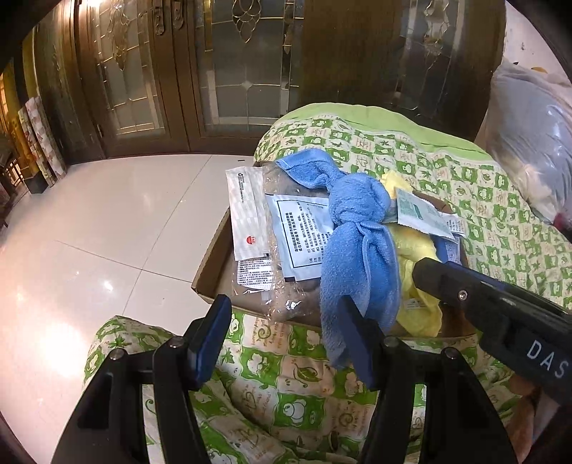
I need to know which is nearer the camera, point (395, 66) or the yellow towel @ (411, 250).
The yellow towel @ (411, 250)
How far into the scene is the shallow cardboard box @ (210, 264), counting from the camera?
20.6 cm
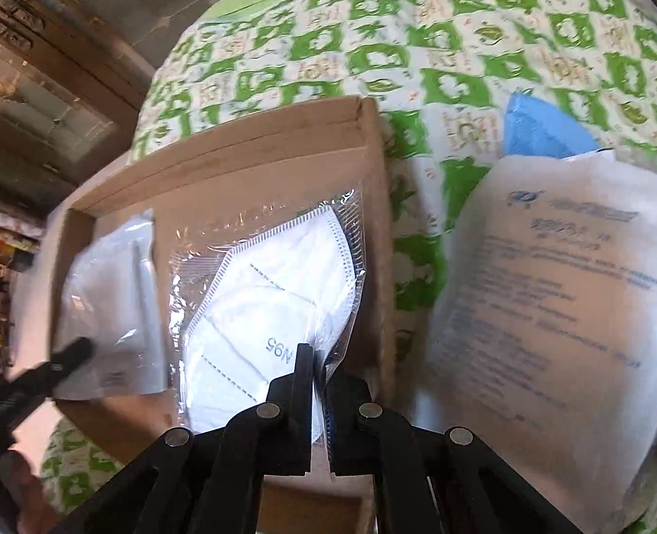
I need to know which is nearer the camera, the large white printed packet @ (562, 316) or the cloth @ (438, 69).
The large white printed packet
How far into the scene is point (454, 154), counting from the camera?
13.2 cm
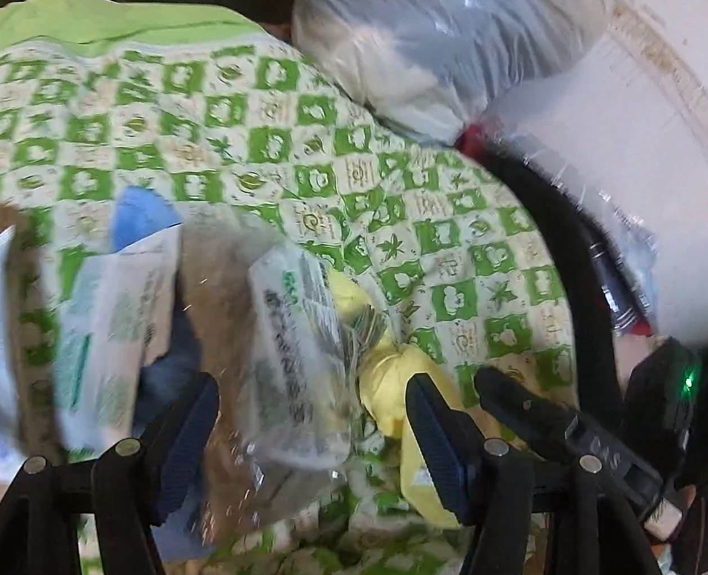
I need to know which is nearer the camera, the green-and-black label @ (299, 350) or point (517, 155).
The green-and-black label @ (299, 350)
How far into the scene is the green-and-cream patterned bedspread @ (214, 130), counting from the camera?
29.1 cm
